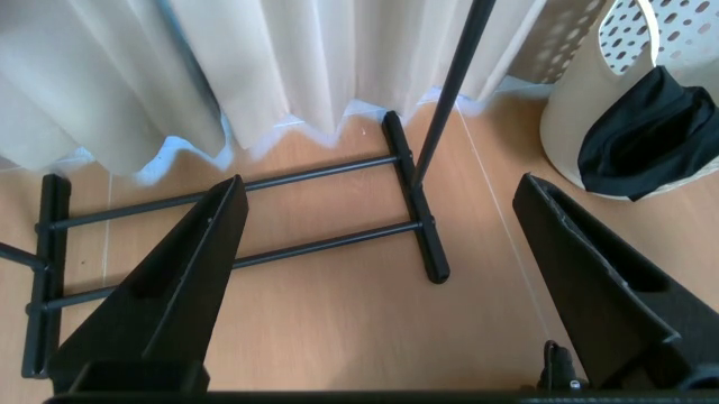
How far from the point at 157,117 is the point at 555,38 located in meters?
0.849

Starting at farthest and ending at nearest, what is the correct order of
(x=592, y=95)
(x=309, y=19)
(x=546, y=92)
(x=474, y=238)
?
1. (x=546, y=92)
2. (x=474, y=238)
3. (x=592, y=95)
4. (x=309, y=19)

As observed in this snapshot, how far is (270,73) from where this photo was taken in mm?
709

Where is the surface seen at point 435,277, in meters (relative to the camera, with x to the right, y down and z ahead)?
(0.154, 0.153, 0.727)

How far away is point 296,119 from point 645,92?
65.7cm

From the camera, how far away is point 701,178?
836 mm

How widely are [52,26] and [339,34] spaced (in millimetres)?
419

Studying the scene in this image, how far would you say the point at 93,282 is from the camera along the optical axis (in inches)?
28.70

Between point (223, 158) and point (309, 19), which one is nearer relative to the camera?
point (309, 19)

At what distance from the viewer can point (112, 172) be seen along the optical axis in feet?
2.509

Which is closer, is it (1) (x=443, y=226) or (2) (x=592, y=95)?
(2) (x=592, y=95)

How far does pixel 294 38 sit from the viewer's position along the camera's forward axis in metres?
0.613

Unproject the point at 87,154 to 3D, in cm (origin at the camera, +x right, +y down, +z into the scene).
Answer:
(-60.6, -10.3, 82.2)

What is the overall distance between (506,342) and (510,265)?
153 mm

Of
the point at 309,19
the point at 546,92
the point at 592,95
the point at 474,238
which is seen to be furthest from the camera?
the point at 546,92

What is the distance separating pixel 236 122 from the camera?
72.9 cm

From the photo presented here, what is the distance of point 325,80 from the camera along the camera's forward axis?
2.233ft

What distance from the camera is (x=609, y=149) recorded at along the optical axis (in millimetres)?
611

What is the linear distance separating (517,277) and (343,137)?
1.600 ft

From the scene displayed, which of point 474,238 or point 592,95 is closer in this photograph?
point 592,95

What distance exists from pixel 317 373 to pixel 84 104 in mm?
613

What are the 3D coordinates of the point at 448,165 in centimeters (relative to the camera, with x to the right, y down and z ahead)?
(21.1, -8.0, 84.9)

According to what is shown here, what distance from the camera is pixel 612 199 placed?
32.06 inches
